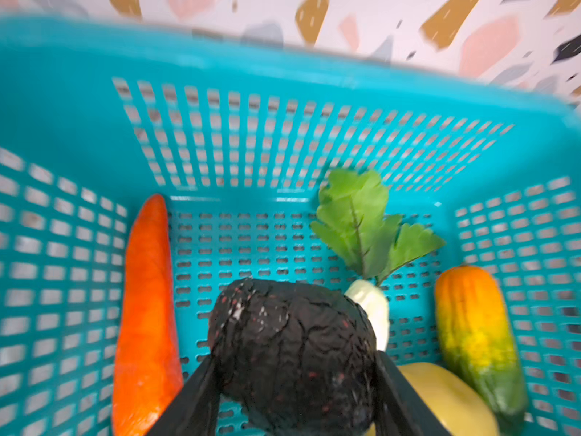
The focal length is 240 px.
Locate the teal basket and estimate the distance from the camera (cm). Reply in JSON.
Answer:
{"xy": [61, 75], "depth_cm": 10.7}

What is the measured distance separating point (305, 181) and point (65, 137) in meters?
0.14

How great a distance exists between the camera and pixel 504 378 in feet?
0.55

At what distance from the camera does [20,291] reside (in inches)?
4.21

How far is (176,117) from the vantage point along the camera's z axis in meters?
0.14

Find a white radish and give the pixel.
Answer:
[370, 305]

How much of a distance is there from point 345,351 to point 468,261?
0.20 m

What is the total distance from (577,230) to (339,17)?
23.2 centimetres

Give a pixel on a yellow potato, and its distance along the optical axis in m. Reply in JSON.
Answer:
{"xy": [442, 396], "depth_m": 0.150}

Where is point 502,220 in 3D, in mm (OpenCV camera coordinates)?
(177, 2, 203)

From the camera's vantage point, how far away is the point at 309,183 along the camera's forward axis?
20.2cm

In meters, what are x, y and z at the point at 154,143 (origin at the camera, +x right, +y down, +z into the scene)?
(-0.080, -0.041, 0.147)

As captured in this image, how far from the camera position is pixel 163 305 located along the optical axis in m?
0.15

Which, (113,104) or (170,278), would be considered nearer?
(113,104)

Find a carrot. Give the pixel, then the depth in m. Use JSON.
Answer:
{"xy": [146, 302], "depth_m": 0.150}

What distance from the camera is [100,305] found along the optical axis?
14.6 centimetres

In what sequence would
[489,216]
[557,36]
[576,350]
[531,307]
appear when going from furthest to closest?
[557,36] > [489,216] > [531,307] > [576,350]

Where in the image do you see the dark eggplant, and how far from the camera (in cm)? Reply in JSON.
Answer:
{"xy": [292, 340], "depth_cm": 8.4}

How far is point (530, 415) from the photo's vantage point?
17.8 cm

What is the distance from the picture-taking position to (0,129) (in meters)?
0.10

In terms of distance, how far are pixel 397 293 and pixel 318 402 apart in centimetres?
16.0

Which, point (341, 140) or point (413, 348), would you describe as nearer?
point (341, 140)
